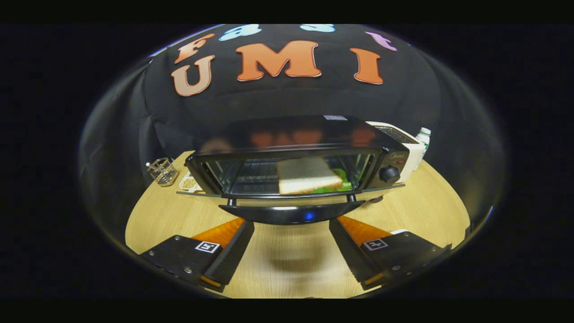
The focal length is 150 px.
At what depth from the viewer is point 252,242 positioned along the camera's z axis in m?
0.26

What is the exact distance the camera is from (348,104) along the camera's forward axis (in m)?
0.59

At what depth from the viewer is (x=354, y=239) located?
3.49 inches

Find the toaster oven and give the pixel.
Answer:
[296,157]

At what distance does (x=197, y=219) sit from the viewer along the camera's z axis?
0.976 ft

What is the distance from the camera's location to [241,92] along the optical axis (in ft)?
1.83

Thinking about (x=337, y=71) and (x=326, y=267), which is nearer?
(x=326, y=267)

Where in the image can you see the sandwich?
(308,176)

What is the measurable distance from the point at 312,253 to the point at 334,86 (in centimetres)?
68.6

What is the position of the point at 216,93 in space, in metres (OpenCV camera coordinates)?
(-0.353, -0.406, 0.548)

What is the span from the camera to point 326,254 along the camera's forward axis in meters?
0.23

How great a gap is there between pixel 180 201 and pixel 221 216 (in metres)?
0.17

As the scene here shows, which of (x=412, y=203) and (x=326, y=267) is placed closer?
(x=326, y=267)

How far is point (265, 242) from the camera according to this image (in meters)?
0.25

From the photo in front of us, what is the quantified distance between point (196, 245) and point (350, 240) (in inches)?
4.36

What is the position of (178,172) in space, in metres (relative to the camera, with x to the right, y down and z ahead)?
(-0.491, 0.023, 0.502)

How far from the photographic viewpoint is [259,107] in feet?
2.03

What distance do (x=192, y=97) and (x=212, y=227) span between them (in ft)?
2.34

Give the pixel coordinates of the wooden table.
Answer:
[421, 211]

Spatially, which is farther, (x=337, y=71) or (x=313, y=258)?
(x=337, y=71)

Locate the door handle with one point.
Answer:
(291, 212)
